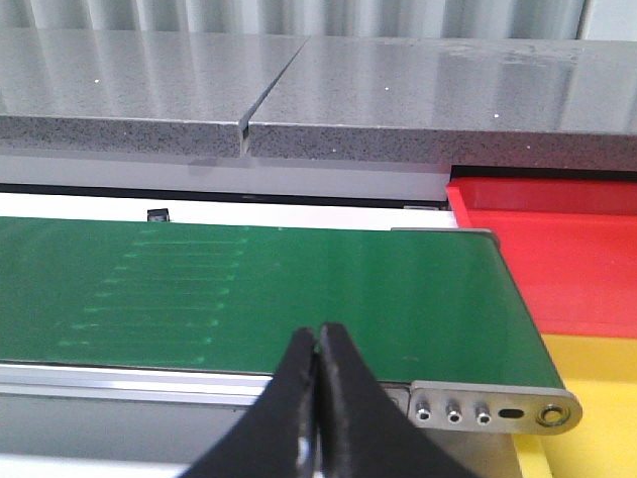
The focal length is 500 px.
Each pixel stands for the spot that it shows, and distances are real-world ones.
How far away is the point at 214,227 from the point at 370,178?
23.1 centimetres

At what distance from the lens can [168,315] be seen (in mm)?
287

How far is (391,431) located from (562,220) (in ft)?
1.74

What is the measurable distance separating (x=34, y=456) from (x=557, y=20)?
3.641ft

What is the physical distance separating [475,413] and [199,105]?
45.1 cm

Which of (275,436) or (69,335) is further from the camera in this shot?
(69,335)

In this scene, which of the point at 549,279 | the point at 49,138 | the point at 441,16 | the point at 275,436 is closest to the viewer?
the point at 275,436

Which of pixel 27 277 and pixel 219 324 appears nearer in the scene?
pixel 219 324

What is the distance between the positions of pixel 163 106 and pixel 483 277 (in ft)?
1.33

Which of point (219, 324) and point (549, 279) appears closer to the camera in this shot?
point (219, 324)

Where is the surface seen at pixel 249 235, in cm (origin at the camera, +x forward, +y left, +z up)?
(36.3, 5.0, 0.2)

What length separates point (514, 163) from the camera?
1.679ft

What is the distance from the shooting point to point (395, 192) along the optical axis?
0.56m

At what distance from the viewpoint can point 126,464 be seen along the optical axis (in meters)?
0.28

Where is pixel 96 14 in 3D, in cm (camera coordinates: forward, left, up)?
(107.6, 48.1, 48.6)

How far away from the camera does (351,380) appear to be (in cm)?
8.8

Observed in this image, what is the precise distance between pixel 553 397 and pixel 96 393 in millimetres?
224

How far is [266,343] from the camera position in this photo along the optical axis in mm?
267

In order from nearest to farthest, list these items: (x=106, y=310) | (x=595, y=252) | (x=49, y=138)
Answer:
(x=106, y=310)
(x=595, y=252)
(x=49, y=138)

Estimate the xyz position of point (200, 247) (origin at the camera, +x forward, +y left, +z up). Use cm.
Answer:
(35.0, 8.3, -0.6)

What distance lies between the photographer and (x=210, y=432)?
10.52 inches

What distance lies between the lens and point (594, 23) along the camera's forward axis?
0.98 meters

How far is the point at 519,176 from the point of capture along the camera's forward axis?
53.4 centimetres
